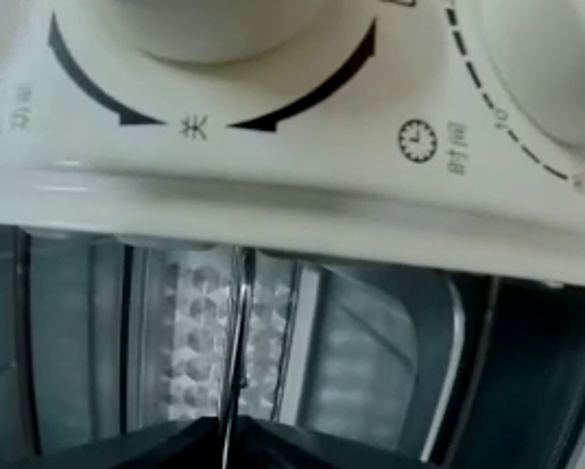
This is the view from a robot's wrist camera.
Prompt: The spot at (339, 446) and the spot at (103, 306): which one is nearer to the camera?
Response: the spot at (339, 446)

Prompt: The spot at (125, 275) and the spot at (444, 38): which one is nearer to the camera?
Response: the spot at (444, 38)

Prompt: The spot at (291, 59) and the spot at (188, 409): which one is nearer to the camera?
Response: the spot at (291, 59)

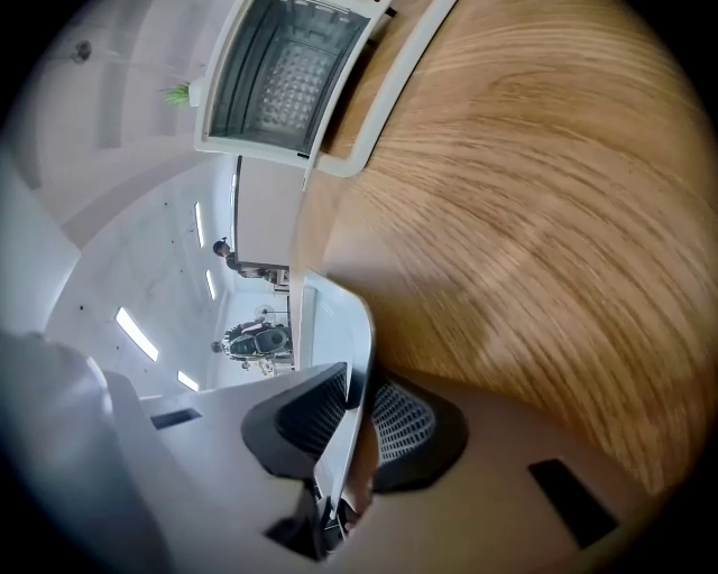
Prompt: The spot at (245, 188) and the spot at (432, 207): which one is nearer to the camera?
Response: the spot at (432, 207)

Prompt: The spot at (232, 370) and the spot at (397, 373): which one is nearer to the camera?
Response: the spot at (397, 373)

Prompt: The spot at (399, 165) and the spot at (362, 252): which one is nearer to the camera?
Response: the spot at (399, 165)

